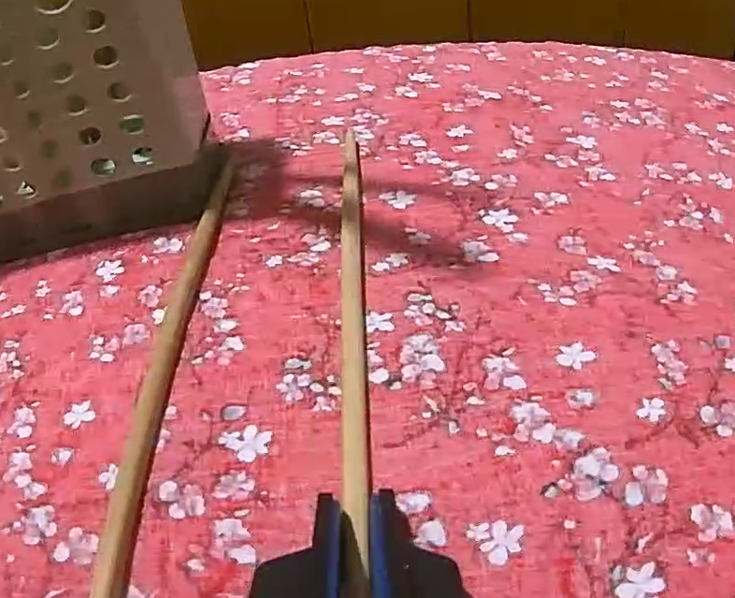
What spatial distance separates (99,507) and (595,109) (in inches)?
10.59

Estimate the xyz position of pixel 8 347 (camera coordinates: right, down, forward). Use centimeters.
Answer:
(-12.9, 1.4, 17.8)

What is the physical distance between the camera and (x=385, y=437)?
141mm

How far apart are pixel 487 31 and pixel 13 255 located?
1.306 meters

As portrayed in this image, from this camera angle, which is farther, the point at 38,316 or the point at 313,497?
the point at 38,316

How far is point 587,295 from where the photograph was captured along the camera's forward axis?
0.169 metres

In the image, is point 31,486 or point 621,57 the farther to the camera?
point 621,57

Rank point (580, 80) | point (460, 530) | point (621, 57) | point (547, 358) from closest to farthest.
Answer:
point (460, 530) → point (547, 358) → point (580, 80) → point (621, 57)

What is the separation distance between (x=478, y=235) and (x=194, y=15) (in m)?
1.244

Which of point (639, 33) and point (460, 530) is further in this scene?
point (639, 33)

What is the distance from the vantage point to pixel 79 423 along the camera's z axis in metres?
0.152

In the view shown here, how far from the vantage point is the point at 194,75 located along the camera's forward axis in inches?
8.41

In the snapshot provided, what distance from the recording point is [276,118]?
0.273 metres

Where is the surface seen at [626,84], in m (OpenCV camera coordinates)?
(0.144, -0.123, 0.283)

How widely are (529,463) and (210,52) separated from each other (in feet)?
4.386

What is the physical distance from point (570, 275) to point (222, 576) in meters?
0.135

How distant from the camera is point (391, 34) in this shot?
1.263 meters

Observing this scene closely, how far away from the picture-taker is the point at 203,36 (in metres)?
1.206

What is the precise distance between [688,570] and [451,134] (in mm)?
197

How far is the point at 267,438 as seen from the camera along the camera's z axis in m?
0.144

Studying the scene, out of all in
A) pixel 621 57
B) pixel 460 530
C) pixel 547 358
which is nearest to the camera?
pixel 460 530

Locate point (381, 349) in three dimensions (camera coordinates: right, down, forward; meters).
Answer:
(0.004, 0.014, 0.161)

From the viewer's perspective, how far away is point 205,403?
154mm
